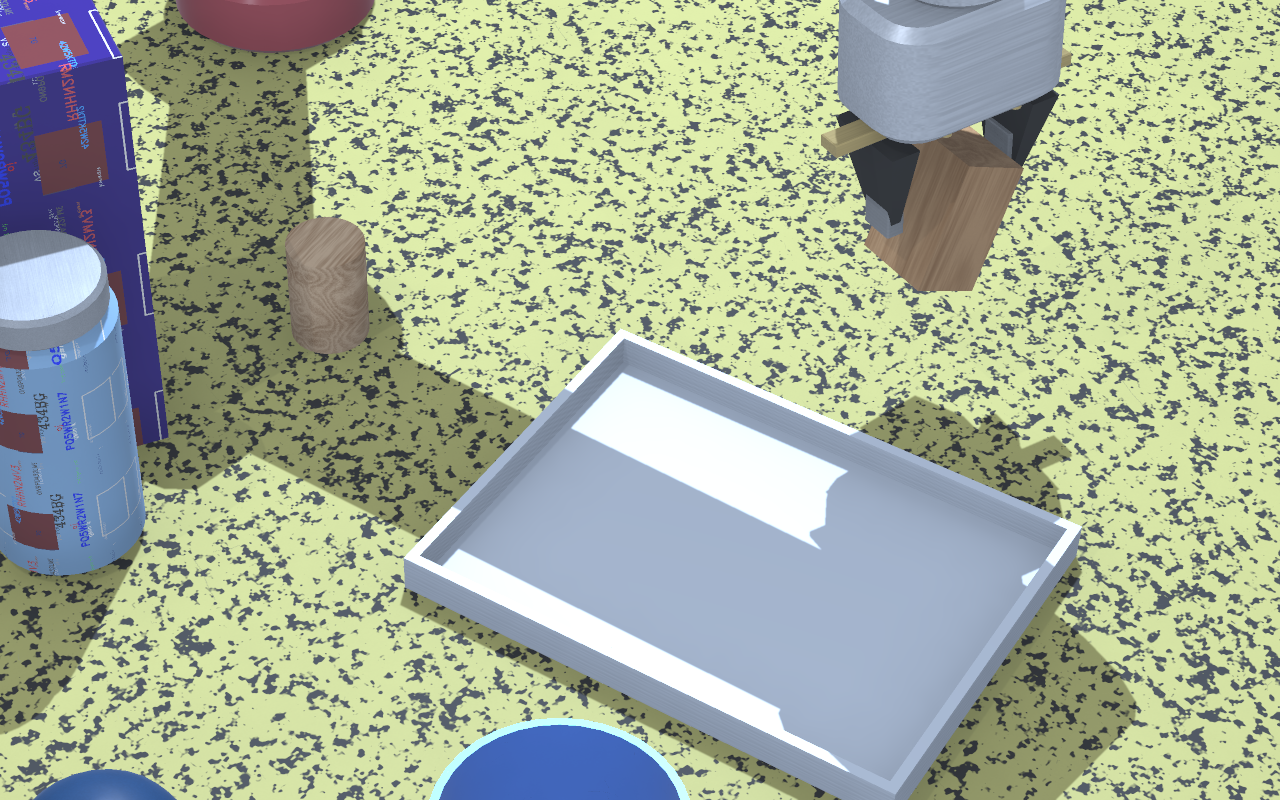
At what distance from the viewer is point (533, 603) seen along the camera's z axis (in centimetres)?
108.2

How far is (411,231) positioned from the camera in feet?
4.106

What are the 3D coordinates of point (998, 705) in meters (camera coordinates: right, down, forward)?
(0.138, 0.117, 1.054)

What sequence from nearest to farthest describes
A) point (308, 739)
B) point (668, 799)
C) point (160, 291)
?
point (668, 799) < point (308, 739) < point (160, 291)

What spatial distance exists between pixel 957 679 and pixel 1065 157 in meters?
0.343

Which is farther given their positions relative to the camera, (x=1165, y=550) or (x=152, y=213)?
(x=152, y=213)

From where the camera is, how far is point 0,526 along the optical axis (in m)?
1.076

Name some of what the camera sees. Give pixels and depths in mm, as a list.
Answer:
- cylinder [327,285]: 1163 mm
- jar [64,410]: 1023 mm

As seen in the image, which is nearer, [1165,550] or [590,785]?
[590,785]

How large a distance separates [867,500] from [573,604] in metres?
0.135

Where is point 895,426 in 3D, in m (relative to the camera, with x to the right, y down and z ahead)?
(0.109, 0.011, 1.167)

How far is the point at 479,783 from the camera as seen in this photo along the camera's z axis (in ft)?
3.097

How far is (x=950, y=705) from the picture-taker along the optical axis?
1.031 metres

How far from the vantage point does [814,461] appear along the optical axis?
3.757 ft

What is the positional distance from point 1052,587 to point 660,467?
169mm

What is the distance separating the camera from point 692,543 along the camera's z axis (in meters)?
1.108

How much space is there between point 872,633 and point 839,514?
66 mm

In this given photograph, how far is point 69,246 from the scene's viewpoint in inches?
40.42
